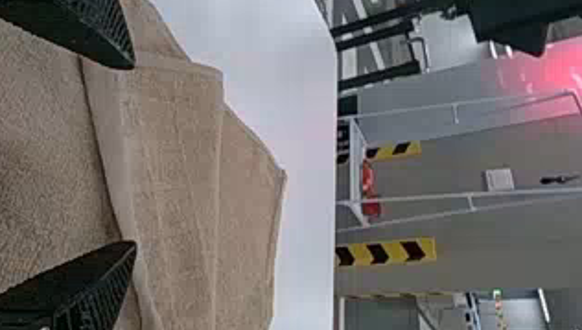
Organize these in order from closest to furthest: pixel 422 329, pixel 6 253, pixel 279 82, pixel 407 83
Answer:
pixel 6 253 < pixel 279 82 < pixel 407 83 < pixel 422 329

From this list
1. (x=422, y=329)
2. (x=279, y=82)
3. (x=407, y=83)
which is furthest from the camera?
(x=422, y=329)

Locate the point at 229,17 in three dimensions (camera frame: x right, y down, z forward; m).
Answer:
(-0.065, -0.155, 0.414)

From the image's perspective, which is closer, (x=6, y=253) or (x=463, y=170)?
(x=6, y=253)

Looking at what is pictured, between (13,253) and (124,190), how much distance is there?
6.3cm

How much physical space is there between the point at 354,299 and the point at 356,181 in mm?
1665

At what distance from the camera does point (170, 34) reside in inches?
12.05

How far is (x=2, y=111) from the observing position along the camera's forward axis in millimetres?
184

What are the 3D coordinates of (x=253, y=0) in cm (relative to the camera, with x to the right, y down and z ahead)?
(-4.6, -19.8, 47.7)

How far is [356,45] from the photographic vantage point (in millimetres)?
2387

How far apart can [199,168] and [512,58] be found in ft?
8.745

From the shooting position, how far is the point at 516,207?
77.50 inches

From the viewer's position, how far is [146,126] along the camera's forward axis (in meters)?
0.261

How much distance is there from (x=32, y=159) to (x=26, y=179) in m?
0.010

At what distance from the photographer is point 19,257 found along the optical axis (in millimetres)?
181

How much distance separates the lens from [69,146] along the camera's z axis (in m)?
0.213

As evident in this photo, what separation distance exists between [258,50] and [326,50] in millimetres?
304

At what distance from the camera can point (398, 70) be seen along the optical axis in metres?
2.135

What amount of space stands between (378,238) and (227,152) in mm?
1946

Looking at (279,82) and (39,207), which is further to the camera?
(279,82)

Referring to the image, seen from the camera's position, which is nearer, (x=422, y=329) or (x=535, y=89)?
(x=535, y=89)

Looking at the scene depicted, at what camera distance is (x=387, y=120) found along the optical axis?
2522 mm

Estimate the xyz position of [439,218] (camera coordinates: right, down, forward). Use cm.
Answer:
(77.5, 27.8, 210.1)
